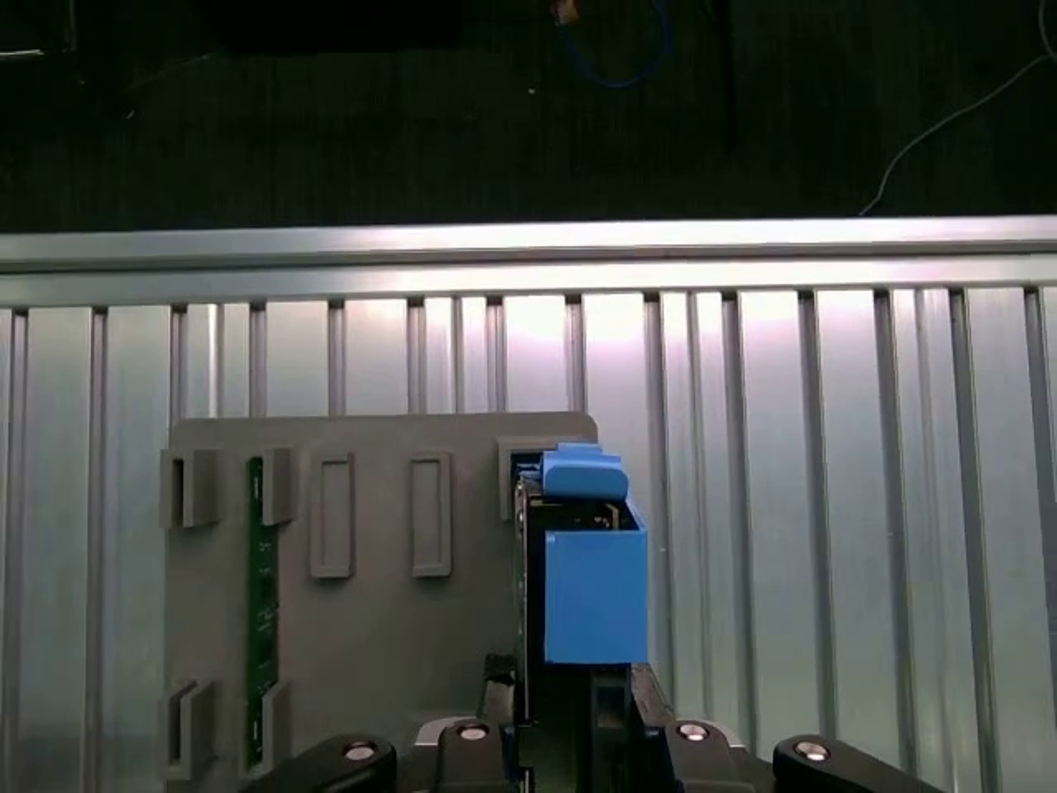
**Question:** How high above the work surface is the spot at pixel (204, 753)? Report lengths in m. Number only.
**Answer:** 0.020

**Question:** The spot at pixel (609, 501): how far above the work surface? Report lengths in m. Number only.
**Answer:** 0.189

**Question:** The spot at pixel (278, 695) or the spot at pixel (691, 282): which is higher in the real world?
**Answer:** spot at pixel (278, 695)

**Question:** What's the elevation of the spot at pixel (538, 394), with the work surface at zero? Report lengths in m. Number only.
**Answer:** 0.000

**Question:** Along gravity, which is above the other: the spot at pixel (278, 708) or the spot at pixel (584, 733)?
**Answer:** spot at pixel (584, 733)

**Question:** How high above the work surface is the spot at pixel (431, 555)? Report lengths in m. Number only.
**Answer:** 0.017

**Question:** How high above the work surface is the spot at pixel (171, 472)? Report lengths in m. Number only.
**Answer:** 0.030

